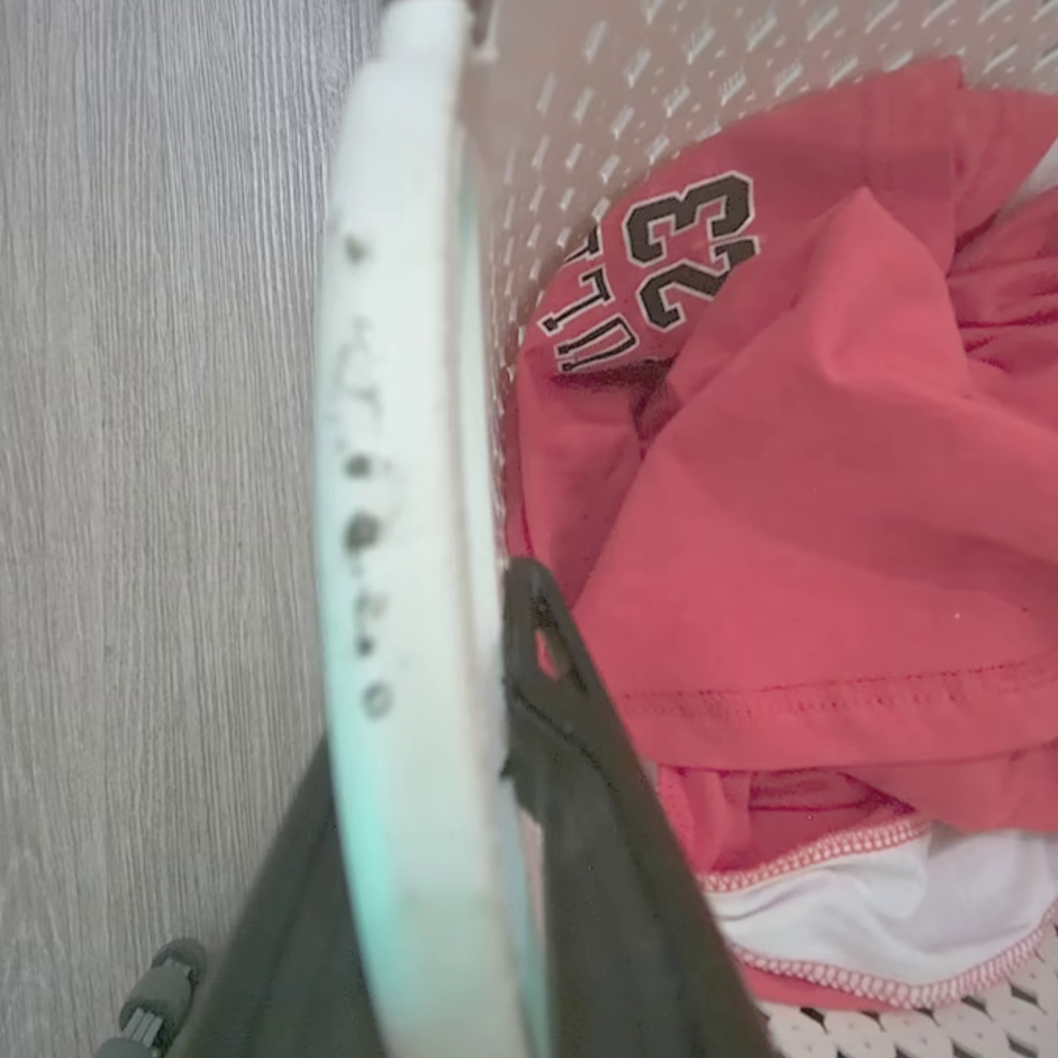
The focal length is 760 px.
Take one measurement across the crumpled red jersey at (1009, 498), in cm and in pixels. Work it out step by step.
True size ~ 16.4 cm
Endpoints: (975, 831), (1052, 98)
Apparent size = sqrt((1052 - 975)**2 + (831 - 98)**2) = 737 px
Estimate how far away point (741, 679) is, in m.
0.141
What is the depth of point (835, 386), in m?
0.124
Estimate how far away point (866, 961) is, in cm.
15.5
